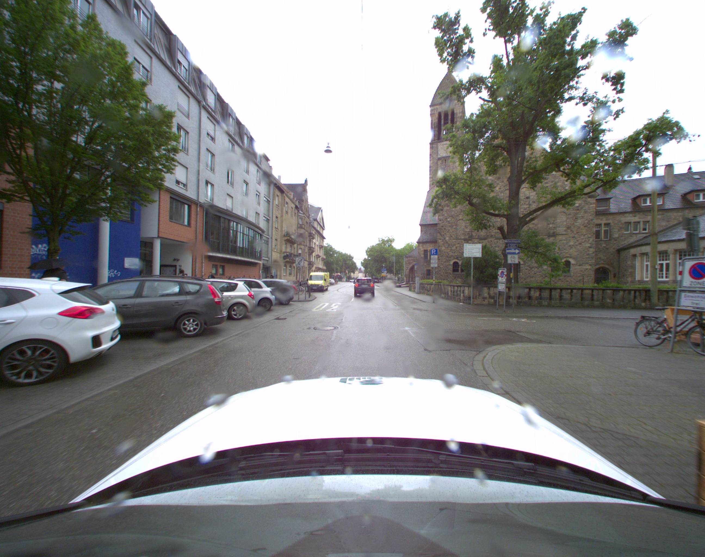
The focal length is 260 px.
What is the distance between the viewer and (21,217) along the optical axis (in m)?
10.7

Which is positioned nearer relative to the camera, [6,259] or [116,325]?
[116,325]

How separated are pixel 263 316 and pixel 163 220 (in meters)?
13.1

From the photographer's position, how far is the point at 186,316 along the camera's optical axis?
22.1 feet

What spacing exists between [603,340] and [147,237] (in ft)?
77.9

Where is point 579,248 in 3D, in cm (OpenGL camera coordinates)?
(2396, 307, -2845)

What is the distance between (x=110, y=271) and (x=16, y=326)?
49.0ft

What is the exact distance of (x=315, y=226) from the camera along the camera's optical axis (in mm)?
77844

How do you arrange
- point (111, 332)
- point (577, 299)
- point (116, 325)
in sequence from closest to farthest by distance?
point (111, 332), point (116, 325), point (577, 299)

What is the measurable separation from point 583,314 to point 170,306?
16.8m

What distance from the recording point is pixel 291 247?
49.9 meters

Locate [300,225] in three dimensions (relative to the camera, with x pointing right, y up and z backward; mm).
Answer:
(-12180, 10835, -56064)

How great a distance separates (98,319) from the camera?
14.0 ft

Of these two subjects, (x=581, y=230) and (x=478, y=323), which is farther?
(x=581, y=230)

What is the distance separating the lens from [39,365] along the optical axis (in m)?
3.76

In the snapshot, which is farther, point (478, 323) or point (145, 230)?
point (145, 230)

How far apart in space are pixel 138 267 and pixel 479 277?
30.9m

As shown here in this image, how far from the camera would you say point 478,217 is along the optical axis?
2074 cm

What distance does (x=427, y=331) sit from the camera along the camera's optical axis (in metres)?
7.52

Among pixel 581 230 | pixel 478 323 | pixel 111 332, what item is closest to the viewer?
pixel 111 332

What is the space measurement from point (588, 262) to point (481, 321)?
27.4 m

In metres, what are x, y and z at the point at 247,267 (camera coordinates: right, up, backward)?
(-13.19, 1.10, -31.59)

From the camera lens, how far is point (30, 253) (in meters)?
11.0
